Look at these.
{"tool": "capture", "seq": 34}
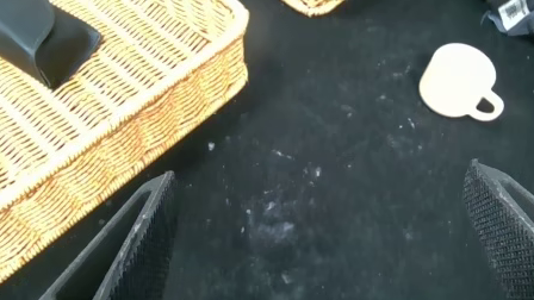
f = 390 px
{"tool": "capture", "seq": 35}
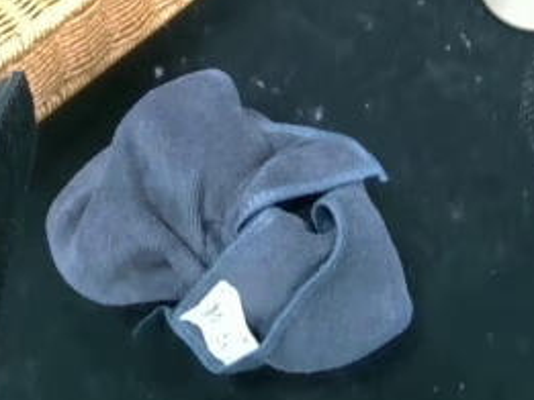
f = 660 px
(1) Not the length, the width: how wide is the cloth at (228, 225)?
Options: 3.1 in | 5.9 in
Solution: 5.9 in
